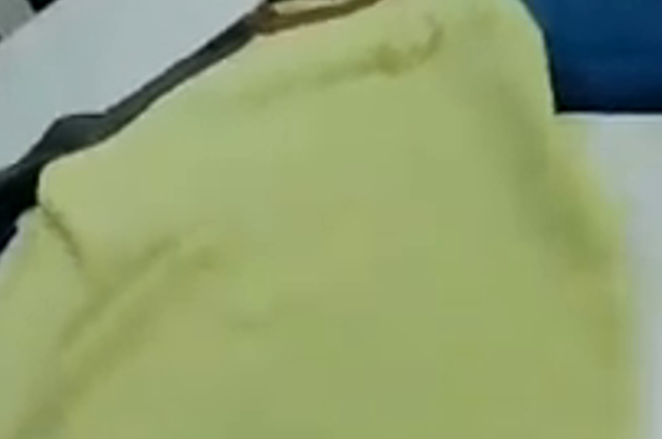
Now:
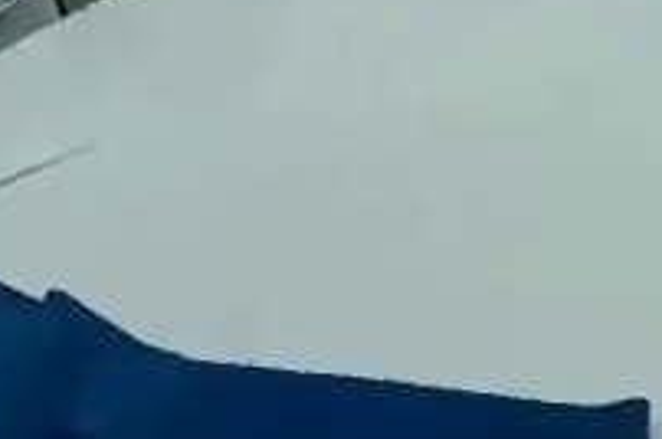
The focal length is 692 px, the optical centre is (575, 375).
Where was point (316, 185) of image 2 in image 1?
out of view
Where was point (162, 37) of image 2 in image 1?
out of view
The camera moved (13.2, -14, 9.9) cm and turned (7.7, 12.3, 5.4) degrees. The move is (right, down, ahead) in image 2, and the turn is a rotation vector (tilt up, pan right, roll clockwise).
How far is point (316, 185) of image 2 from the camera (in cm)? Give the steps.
In image 1: out of view, so can't triangulate
Depth ~ 26.4 cm
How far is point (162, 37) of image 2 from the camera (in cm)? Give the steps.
In image 1: out of view, so can't triangulate
Depth ~ 48.6 cm
